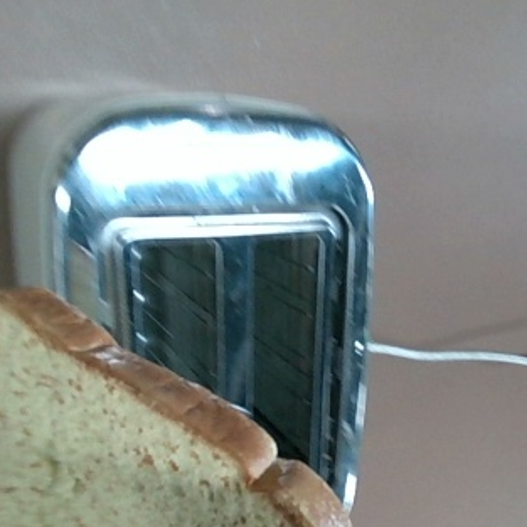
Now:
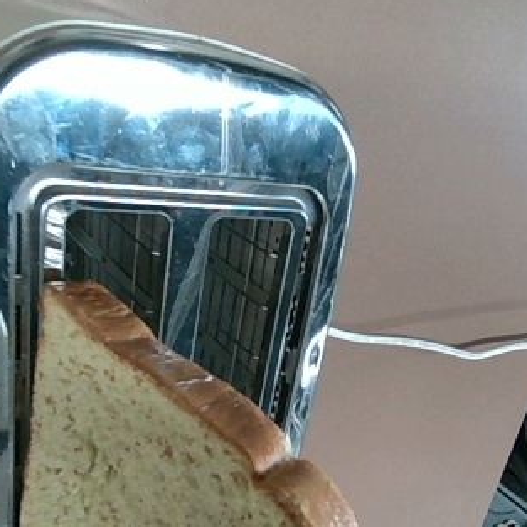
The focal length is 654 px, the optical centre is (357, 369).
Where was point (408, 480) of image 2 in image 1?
[497, 495]
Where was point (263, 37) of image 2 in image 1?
[300, 98]
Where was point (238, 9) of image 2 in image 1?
[275, 78]
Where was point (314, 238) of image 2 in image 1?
[344, 249]
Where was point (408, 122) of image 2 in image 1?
[443, 150]
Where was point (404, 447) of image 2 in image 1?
[489, 461]
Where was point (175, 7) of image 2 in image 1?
[222, 85]
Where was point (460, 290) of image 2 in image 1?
[521, 301]
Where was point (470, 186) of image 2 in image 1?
[514, 201]
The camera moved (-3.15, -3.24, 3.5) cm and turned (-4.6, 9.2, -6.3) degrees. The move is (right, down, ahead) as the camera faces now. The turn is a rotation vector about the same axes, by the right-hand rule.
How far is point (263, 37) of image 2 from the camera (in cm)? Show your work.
Match in image 1: (300, 98)
Lens distortion: small
Corrected for the turn = (300, 98) rotated by (4.6, -9.2, 6.3) degrees = (223, 16)
Shift in x = 223 − 263 = -40 px
Pixels from centre = 223 − 357 = -134 px
Depth = (focal length × move right − pixels from centre × move ahead) / shift = (654 × (-3.15) − (-134) × 3.5) / (-40) = (-2060.1 − (-469)) / (-40) = -1591.1 / (-40) = 39.8 cm
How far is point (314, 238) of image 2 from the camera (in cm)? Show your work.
Match in image 1: (344, 249)
Lens distortion: small
Corrected for the turn = (344, 249) rotated by (4.6, -9.2, 6.3) degrees = (253, 185)
Shift in x = 253 − 314 = -61 px
Pixels from centre = 253 − 357 = -104 px
Depth = (focal length × move right − pixels from centre × move ahead) / shift = (654 × (-3.15) − (-104) × 3.5) / (-61) = (-2060.1 − (-364)) / (-61) = -1696.1 / (-61) = 27.8 cm
